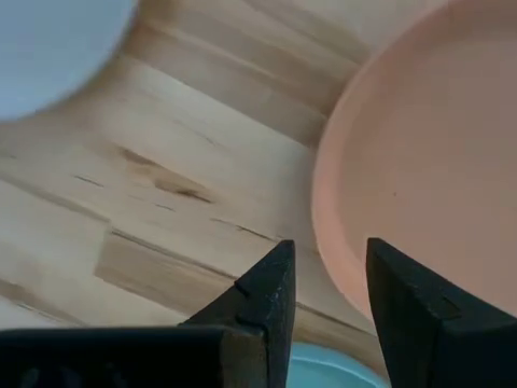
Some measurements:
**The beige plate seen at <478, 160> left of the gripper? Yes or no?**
no

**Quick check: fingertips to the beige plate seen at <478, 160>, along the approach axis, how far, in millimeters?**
Approximately 71 millimeters.

